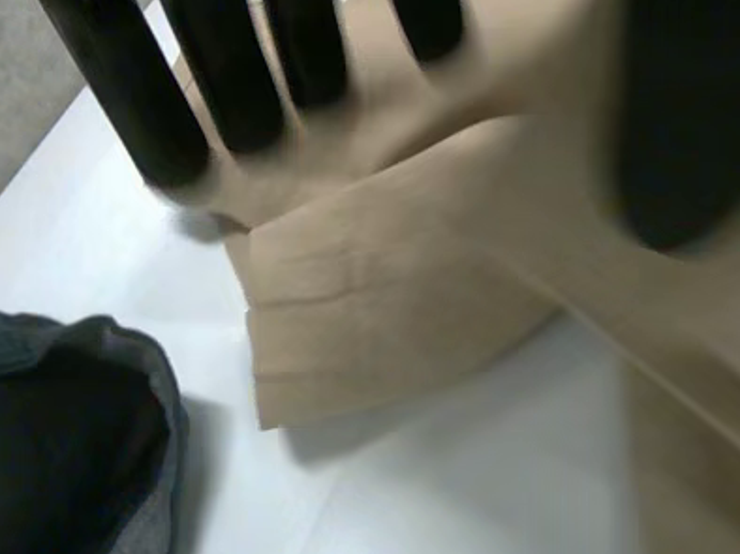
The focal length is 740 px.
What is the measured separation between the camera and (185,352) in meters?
0.34

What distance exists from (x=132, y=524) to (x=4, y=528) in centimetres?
4.7

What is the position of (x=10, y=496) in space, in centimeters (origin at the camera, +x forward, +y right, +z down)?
(24.5, -11.5, 7.0)

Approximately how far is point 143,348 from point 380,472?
3.74 inches

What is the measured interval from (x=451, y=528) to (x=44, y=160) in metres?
0.56

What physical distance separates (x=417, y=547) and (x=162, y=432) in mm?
120

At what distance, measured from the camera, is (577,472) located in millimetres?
208

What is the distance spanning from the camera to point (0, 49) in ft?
2.17

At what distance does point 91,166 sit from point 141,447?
1.095ft

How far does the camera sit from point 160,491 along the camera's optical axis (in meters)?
0.28

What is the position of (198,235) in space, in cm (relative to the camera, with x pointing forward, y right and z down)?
(39.2, -9.0, -2.2)

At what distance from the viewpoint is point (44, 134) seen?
2.281ft

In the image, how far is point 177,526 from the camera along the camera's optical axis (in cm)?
28.2

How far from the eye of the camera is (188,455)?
0.992 ft

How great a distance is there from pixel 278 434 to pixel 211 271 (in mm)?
113

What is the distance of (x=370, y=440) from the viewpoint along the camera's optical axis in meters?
0.25

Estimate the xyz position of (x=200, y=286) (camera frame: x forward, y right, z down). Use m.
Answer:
(0.364, -0.083, 0.004)

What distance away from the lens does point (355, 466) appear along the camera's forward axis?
250 millimetres
